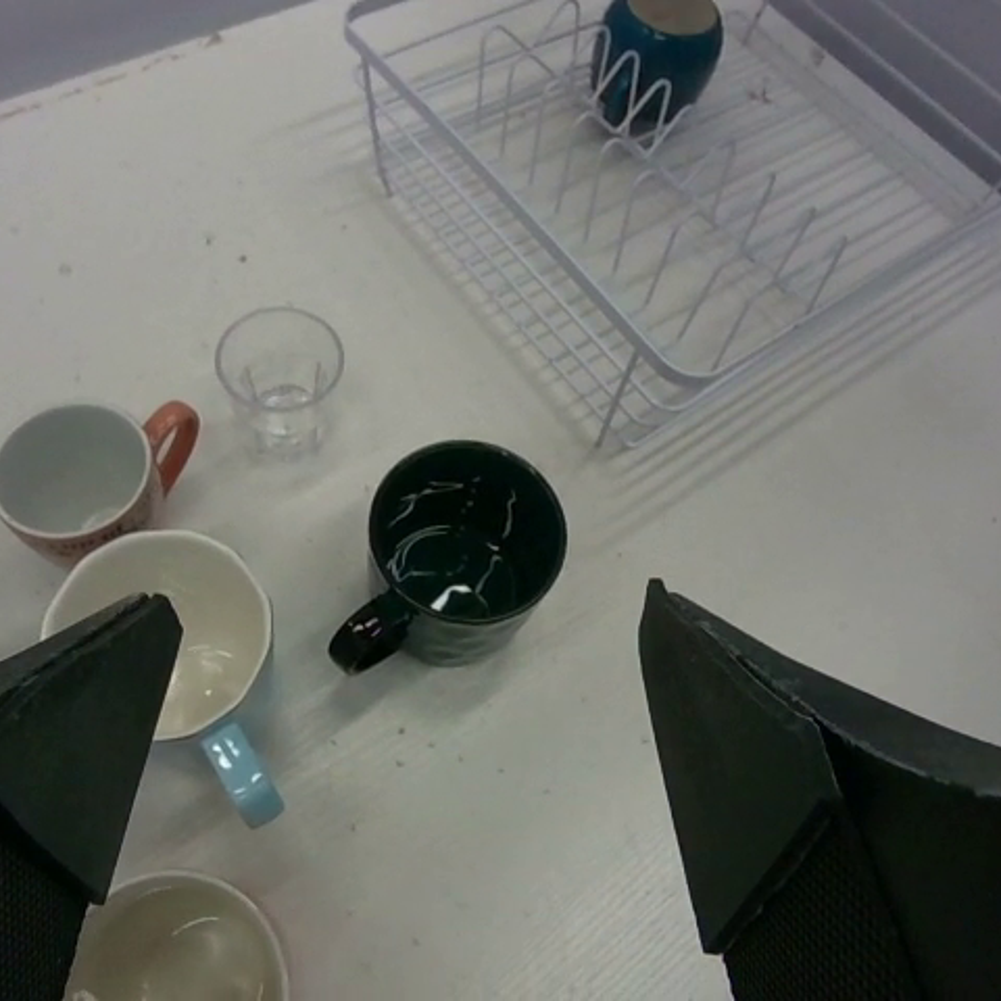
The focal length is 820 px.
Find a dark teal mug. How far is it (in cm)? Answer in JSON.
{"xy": [468, 532], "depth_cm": 43.6}
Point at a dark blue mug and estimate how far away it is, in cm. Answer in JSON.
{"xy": [682, 61], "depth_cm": 54.0}
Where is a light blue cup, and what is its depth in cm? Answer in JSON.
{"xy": [224, 666], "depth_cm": 39.7}
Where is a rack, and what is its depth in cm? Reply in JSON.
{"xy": [668, 259], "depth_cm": 55.4}
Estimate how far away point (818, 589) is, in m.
0.461
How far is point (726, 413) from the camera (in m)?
0.507
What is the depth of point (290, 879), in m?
0.368
